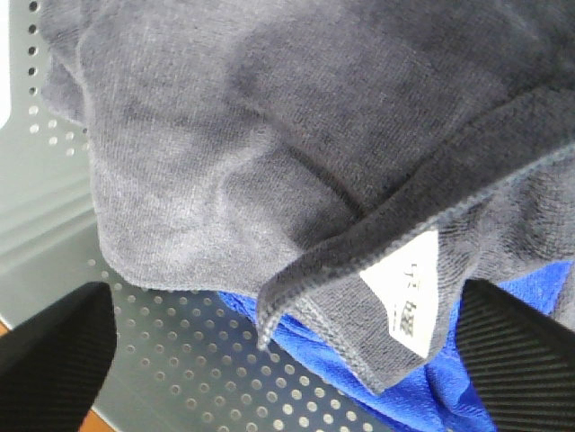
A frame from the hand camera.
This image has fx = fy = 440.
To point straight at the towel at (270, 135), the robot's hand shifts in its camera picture up.
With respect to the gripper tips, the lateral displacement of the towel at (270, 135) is 0.5 centimeters left.
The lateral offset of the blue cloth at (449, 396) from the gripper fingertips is 9.2 centimeters right.
